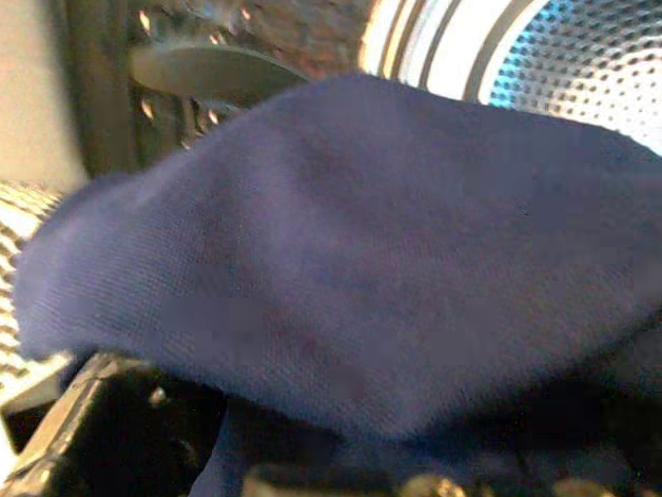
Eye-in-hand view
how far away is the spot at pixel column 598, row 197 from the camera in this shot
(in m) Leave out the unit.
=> 0.069
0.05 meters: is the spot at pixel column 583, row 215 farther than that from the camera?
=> Yes
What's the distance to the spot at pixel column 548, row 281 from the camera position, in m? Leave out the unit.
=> 0.060
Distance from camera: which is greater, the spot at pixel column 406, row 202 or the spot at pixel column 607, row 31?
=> spot at pixel column 607, row 31
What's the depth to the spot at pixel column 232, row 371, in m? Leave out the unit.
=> 0.060
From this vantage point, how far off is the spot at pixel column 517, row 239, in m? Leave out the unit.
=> 0.064
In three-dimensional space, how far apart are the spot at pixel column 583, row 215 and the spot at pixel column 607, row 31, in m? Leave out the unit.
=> 0.511
